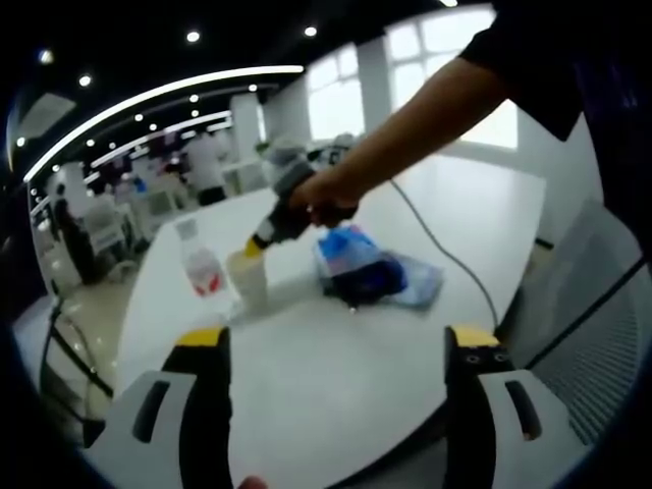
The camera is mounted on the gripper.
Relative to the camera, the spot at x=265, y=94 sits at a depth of 546.8cm.
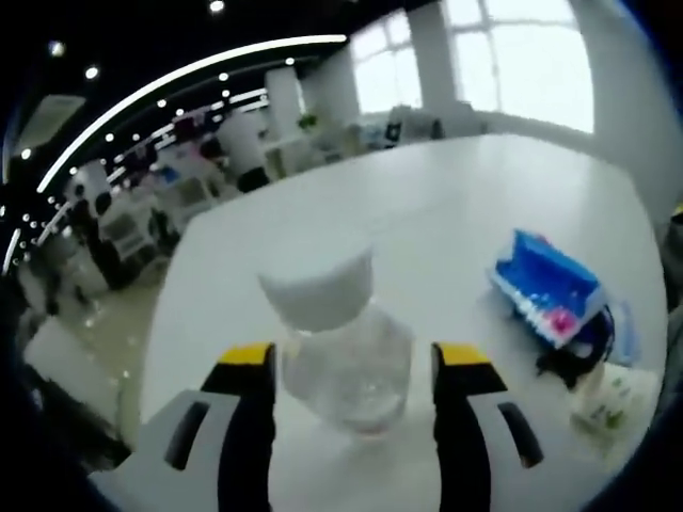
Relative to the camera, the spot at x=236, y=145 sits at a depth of 203.8cm.
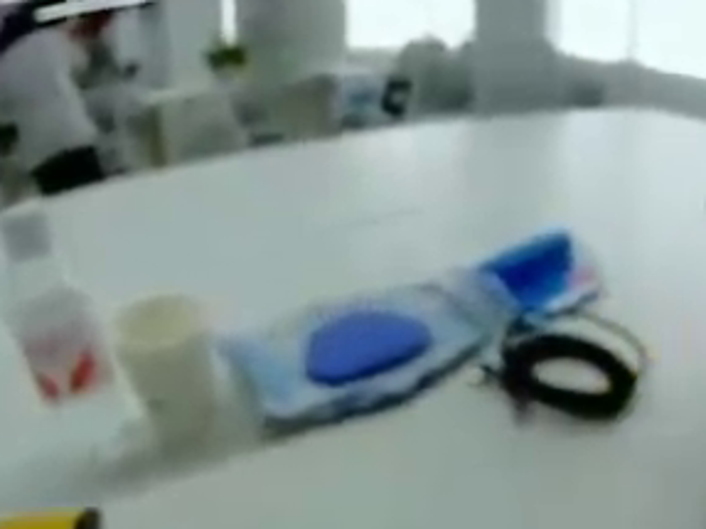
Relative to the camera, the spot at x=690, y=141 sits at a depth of 132.5cm.
